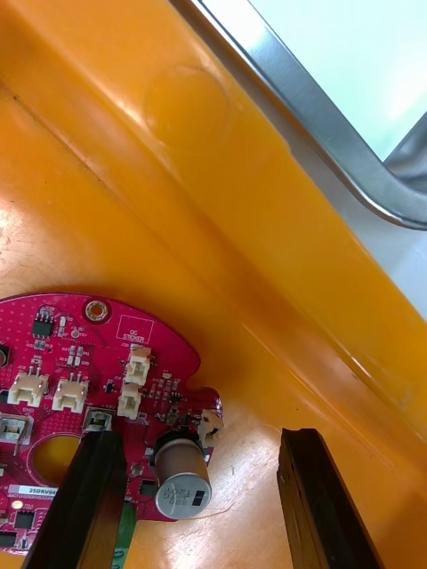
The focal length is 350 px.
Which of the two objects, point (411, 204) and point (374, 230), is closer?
point (411, 204)

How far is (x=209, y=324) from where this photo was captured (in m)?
0.12

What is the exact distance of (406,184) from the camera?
0.325 feet

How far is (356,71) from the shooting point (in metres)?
0.12

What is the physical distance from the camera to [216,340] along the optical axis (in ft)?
0.40

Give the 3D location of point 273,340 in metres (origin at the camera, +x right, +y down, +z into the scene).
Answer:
(0.024, 0.023, 0.122)

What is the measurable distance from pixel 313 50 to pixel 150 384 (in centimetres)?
12.4

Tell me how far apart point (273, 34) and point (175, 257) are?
0.07m

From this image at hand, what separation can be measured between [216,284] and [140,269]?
0.98 inches

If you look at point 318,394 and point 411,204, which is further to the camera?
point 318,394

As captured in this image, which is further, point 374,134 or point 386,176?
point 374,134

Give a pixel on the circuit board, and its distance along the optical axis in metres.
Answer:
[80,373], 0.099 metres

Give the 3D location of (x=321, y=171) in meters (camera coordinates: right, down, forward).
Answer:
(0.041, -0.037, 0.124)

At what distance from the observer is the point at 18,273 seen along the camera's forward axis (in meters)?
0.10

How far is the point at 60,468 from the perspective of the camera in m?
0.11

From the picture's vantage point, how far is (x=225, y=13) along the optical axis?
83 mm

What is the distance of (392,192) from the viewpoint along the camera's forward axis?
0.320 ft

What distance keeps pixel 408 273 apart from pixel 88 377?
0.411ft
